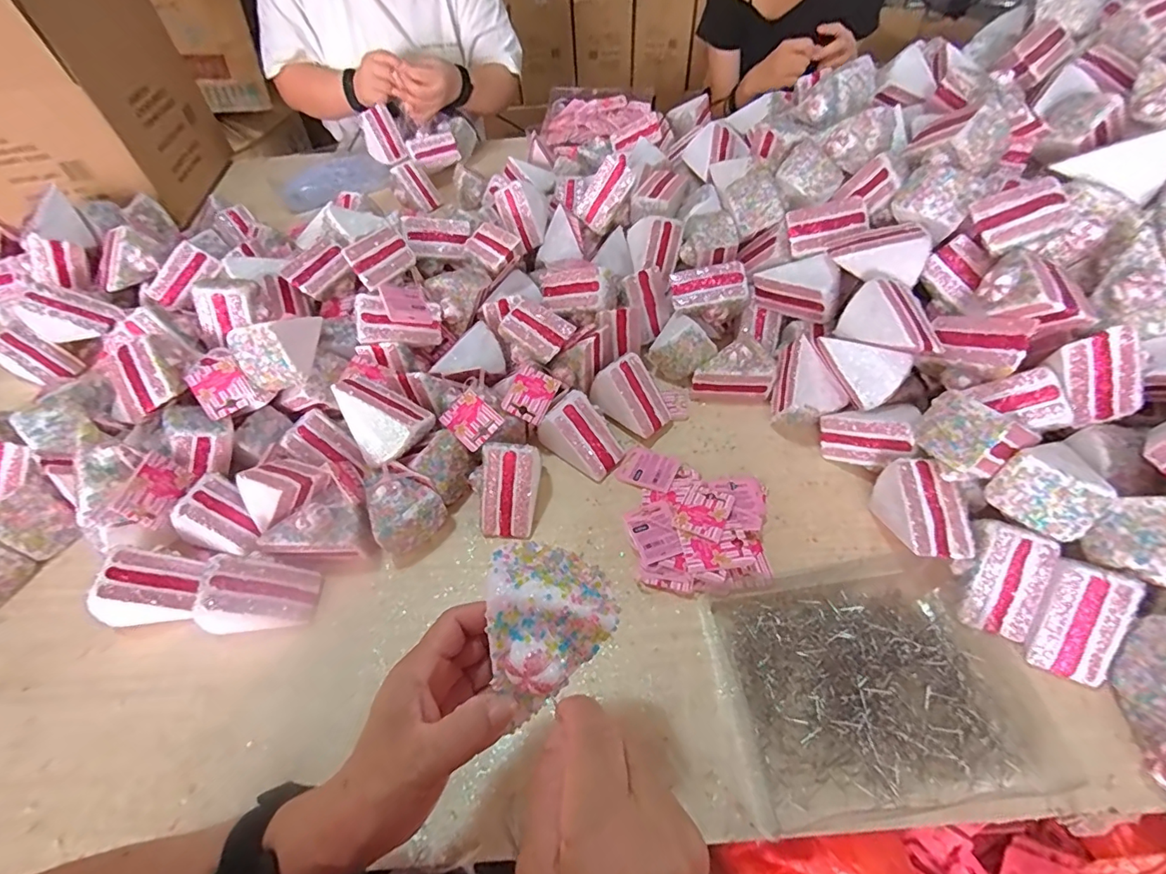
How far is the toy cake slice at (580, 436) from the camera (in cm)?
54.3
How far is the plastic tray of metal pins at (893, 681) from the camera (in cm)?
39.9
